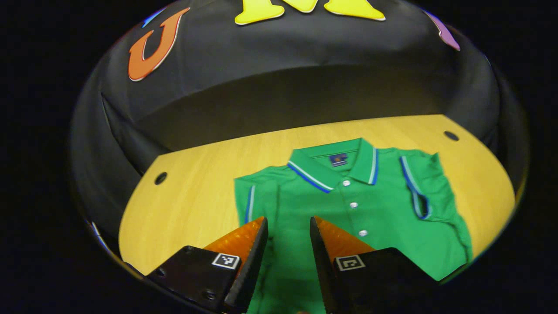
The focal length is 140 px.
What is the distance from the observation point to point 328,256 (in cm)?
5.9

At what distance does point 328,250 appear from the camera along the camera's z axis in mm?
65

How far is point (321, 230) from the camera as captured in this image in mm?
99

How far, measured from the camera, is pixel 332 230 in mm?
94

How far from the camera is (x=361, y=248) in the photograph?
0.059 meters

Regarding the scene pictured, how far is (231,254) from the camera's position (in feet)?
0.207

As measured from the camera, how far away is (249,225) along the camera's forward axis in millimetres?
113

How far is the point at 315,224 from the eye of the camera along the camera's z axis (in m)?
0.113
